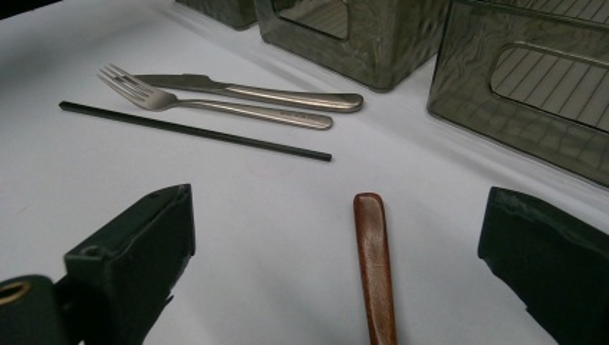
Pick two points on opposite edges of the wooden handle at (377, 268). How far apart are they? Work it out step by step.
Physical span: about 1.3 cm
Edges: (361, 270), (389, 267)
Span in pixels = sqrt((389 - 361)^2 + (270 - 267)^2) = 28 px
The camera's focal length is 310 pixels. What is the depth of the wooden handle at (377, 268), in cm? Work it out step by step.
Depth = focal length * physical span / span in pixels = 310 * 1.3 / 28 = 14.4 cm
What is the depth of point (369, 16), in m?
0.20
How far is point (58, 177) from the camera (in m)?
0.21
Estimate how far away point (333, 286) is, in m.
0.14
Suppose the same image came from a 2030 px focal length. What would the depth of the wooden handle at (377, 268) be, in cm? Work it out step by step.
Depth = focal length * physical span / span in pixels = 2030 * 1.3 / 28 = 94.2 cm
